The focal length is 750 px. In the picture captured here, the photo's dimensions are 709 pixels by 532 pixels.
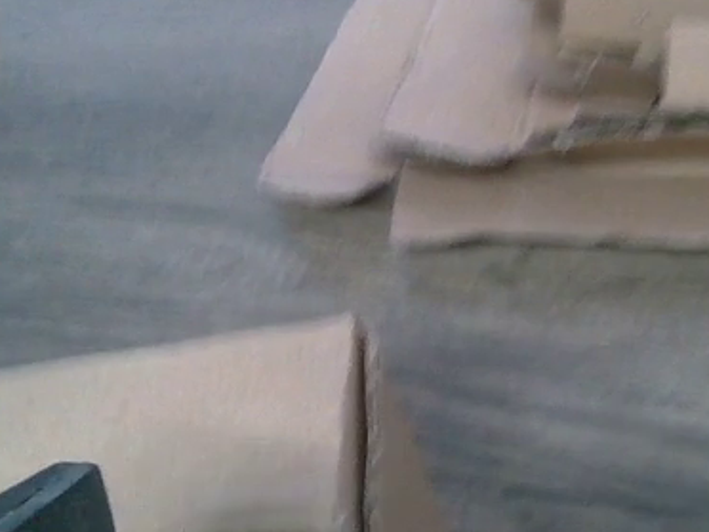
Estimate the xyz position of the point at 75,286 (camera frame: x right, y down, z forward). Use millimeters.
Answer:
(-113, 8, 315)

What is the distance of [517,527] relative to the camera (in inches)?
7.89

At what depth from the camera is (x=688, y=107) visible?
23.5 cm

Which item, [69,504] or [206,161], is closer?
[69,504]

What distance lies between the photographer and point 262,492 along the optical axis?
0.119 m

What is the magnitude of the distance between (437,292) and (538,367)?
4.8 cm

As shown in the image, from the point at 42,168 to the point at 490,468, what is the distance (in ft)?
0.907

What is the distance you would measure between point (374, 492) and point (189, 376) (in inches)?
1.66

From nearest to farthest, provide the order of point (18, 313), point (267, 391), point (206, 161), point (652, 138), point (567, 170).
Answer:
point (267, 391) → point (652, 138) → point (567, 170) → point (18, 313) → point (206, 161)

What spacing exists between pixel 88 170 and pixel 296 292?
0.490ft

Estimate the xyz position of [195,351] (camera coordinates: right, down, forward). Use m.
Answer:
(-0.031, 0.017, 0.149)

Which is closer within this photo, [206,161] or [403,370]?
[403,370]

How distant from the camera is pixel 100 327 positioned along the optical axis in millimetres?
296

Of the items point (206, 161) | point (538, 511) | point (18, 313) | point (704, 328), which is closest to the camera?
point (538, 511)

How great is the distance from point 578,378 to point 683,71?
105 millimetres

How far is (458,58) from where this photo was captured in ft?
1.081

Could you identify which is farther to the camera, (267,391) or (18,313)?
(18,313)

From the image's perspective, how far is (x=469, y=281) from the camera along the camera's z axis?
0.260 meters

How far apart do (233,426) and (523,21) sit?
26.8cm

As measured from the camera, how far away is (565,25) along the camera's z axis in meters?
0.262

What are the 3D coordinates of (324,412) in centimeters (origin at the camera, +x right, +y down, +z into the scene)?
(-0.5, 2.5, 12.9)

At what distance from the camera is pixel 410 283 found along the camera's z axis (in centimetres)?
26.7

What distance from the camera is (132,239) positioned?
326 millimetres
